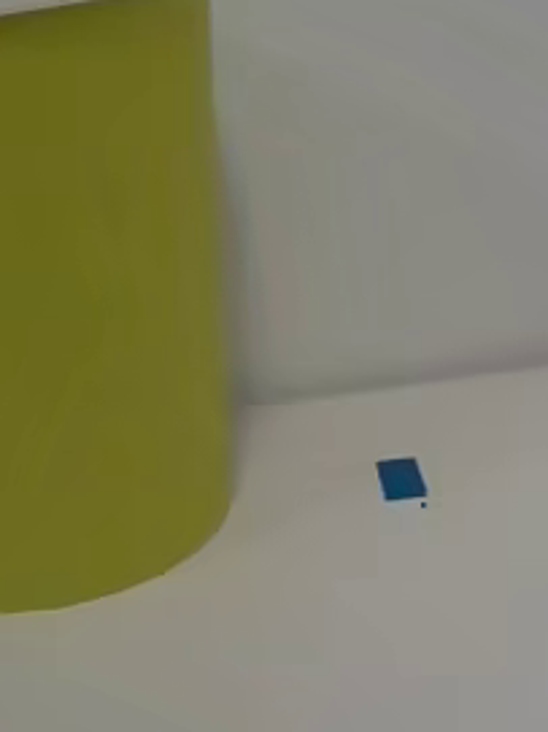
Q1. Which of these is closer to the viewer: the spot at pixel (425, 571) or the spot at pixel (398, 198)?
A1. The spot at pixel (425, 571).

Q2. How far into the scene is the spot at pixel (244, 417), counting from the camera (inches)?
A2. About 22.8 inches.

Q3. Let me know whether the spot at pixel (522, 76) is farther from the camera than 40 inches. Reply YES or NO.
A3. NO.

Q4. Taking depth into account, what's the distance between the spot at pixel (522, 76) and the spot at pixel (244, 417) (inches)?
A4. About 9.0 inches.

